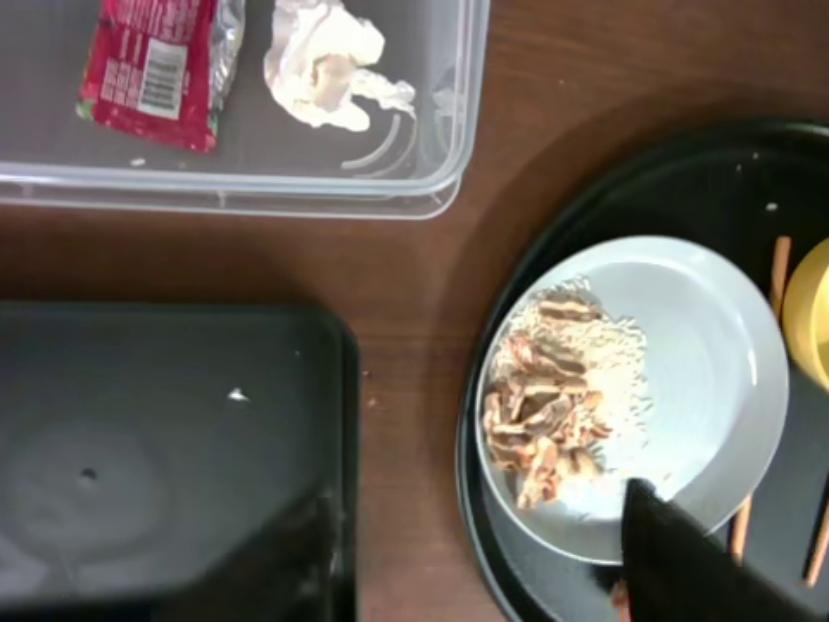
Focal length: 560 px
The sideways correction needed to align the end effector with the black tray at column 745, row 182 is 153 millimetres right.
The separation between the fingertips and the red snack wrapper at column 145, row 78 measures 248 millimetres.
Measured left/right from the fingertips, the white tissue at column 327, row 44 sits 68 millimetres left.
In the gripper's forward direction, the gap from the tips to the black tray at column 745, row 182 measures 256 millimetres.
The lateral correction needed for the grey plate at column 664, row 284 is to the right.
In tool coordinates, the vertical delta from the gripper's pointing axis to the white tissue at column 327, row 44 is 70 millimetres up.
